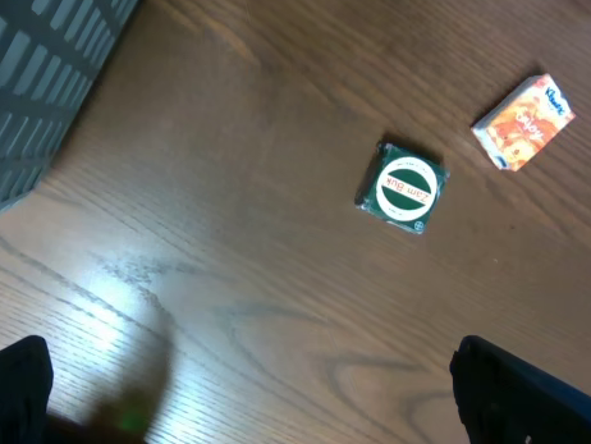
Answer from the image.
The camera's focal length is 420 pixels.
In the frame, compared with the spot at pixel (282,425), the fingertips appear higher.
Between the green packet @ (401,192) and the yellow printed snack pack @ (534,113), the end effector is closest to the green packet.
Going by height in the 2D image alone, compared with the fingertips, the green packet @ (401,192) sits higher.
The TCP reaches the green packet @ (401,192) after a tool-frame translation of 133 mm to the right, 70 mm down and 263 mm forward.
